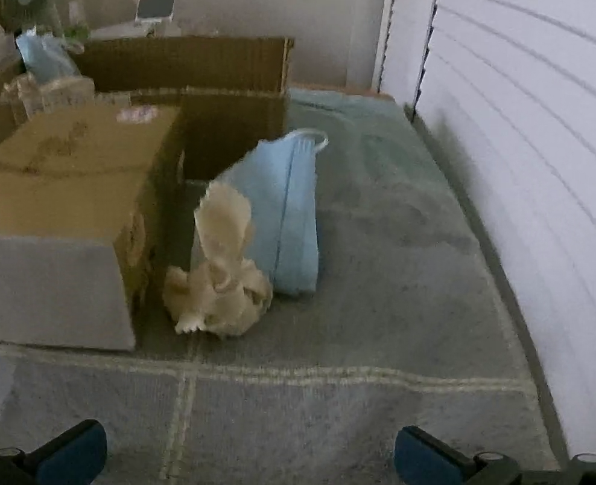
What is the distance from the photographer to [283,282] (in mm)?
197

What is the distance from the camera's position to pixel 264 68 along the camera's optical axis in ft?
1.168

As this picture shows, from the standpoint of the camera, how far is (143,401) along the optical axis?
0.500 ft

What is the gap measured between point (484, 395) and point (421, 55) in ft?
1.282

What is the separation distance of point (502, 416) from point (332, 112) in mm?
303

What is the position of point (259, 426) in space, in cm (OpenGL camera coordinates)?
(-1.3, -6.5, -15.0)

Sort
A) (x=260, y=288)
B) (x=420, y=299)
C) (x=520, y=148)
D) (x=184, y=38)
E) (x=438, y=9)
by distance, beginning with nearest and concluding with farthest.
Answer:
(x=260, y=288) < (x=420, y=299) < (x=520, y=148) < (x=184, y=38) < (x=438, y=9)

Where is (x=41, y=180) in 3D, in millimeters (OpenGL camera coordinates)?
(-102, 29, -161)

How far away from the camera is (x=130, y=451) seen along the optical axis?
0.135 meters

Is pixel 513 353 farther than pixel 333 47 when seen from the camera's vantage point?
No

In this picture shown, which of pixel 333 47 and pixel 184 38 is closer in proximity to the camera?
pixel 184 38

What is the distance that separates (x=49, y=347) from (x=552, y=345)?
0.762 feet

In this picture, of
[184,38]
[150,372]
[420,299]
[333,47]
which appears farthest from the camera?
[333,47]

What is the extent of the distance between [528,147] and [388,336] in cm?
14.6

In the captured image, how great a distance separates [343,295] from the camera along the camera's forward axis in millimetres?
204

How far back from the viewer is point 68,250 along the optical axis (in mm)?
138

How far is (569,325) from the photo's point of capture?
0.181 meters

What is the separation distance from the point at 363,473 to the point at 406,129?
31.5 cm

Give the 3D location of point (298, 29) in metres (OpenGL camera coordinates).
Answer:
(0.010, 0.461, -0.896)

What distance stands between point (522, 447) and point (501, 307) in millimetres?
82

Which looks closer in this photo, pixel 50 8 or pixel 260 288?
pixel 260 288

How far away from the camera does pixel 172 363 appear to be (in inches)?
6.59

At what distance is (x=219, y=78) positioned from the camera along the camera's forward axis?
14.20 inches
